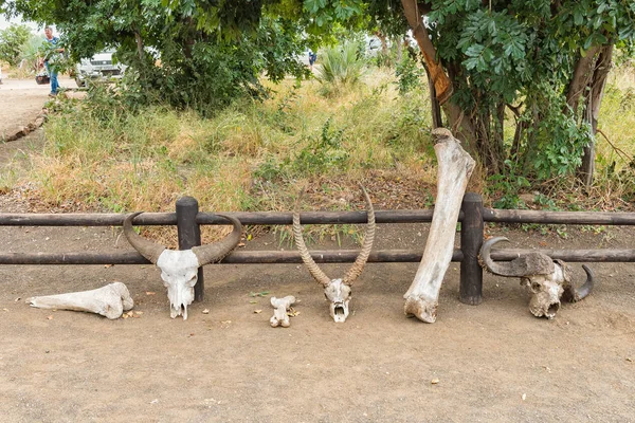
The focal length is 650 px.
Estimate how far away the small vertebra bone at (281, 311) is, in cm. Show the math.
Endpoints: (285, 296), (285, 327)
Actual span ≈ 23.3 cm
Apparent span = 327 - 296 = 31 px
Depth = focal length × actual span / apparent span = 650 × 23.3 / 31 = 488.5 cm
